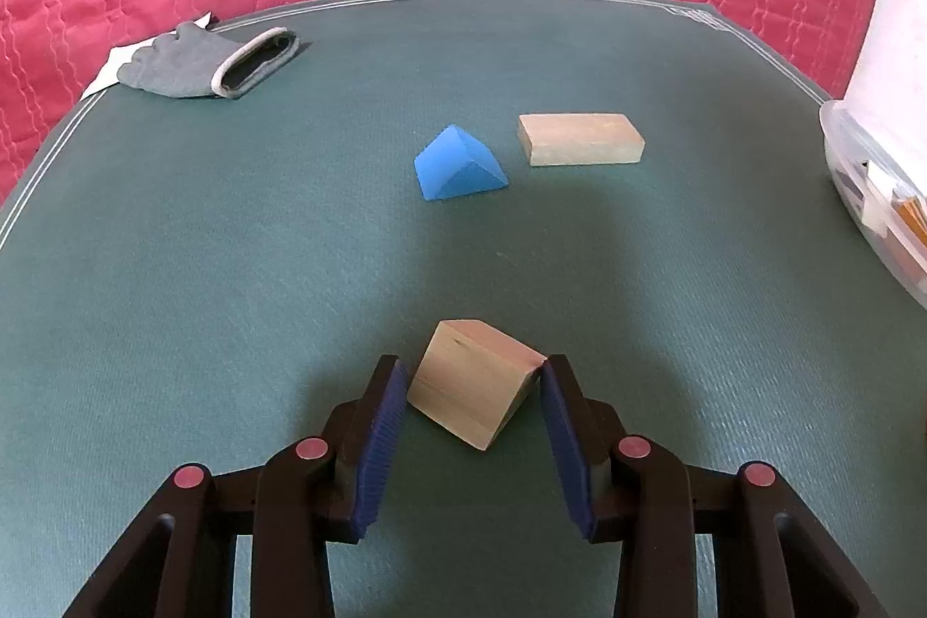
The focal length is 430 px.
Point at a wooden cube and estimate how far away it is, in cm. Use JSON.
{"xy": [472, 379], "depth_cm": 11.5}
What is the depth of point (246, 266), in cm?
16.0
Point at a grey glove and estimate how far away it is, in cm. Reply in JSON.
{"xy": [189, 61], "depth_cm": 26.5}
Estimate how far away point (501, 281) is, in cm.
16.1
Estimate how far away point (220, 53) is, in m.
0.275
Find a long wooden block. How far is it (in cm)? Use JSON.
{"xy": [553, 139], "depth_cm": 19.8}
